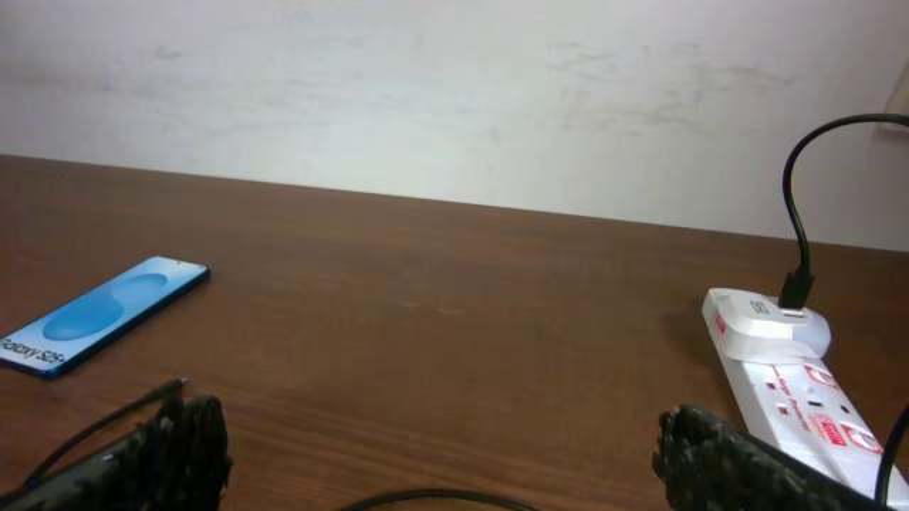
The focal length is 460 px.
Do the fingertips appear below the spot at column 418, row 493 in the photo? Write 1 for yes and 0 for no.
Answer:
0
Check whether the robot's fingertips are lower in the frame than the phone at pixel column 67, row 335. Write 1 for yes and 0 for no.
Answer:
1
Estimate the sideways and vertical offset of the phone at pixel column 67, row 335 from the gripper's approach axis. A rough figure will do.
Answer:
left: 307mm, down: 139mm
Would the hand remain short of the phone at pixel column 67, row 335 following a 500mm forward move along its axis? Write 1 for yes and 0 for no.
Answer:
0
